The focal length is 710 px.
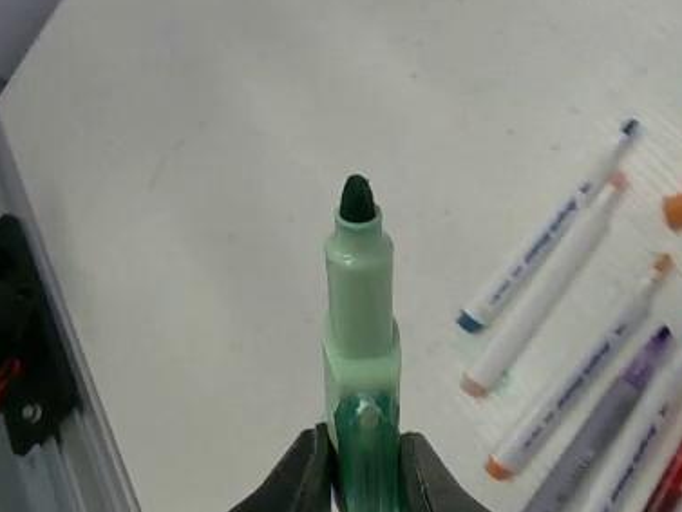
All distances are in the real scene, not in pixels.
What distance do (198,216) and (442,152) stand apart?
0.580 ft

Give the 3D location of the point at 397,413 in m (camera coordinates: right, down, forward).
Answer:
(0.010, 0.028, 0.123)

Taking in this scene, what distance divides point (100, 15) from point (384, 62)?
31.3cm

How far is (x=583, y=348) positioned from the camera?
0.28m

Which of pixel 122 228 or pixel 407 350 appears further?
pixel 122 228

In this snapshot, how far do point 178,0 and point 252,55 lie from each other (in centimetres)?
10.9

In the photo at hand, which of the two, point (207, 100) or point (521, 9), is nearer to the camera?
point (521, 9)

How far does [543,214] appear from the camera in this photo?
0.31 metres

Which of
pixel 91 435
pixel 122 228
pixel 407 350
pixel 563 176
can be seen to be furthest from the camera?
pixel 122 228

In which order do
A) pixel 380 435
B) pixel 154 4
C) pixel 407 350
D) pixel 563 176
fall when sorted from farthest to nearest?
pixel 154 4
pixel 407 350
pixel 563 176
pixel 380 435

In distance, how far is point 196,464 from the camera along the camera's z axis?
404 millimetres

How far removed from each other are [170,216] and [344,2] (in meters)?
0.17

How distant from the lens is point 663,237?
0.28 meters

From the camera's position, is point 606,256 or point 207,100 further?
point 207,100

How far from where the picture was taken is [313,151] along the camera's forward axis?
1.348 ft

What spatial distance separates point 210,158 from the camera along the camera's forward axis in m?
0.47

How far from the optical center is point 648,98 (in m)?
0.30

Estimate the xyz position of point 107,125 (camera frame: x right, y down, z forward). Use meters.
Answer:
(-0.176, -0.097, 0.554)

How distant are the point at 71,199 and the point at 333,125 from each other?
0.842 feet

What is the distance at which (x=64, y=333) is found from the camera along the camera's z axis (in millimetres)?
511

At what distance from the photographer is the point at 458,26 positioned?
370mm

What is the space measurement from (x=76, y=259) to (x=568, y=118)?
372mm

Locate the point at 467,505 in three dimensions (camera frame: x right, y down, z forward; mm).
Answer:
(17, 34, 95)
